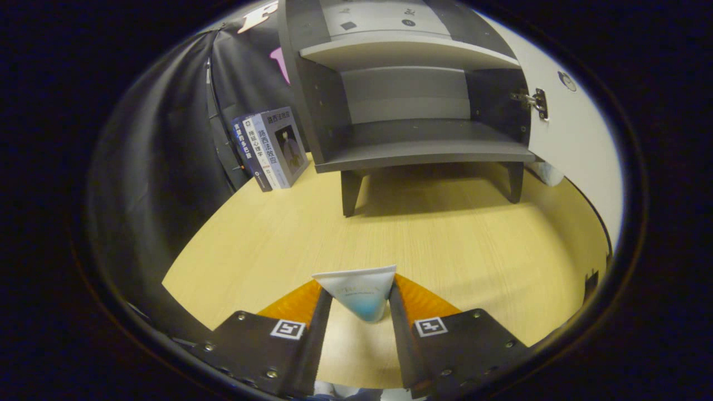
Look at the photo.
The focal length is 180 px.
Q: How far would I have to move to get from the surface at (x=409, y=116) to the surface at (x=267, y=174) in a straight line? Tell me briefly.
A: Best guess: 0.173 metres.
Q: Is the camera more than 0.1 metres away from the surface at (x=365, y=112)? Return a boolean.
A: true
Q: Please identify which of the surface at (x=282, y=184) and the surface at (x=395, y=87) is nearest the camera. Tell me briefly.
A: Looks like the surface at (x=395, y=87).
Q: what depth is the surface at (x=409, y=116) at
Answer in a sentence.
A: I'd estimate 0.163 metres.
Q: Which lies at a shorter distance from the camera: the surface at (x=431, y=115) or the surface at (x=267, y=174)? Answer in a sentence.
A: It looks like the surface at (x=431, y=115) is nearer.
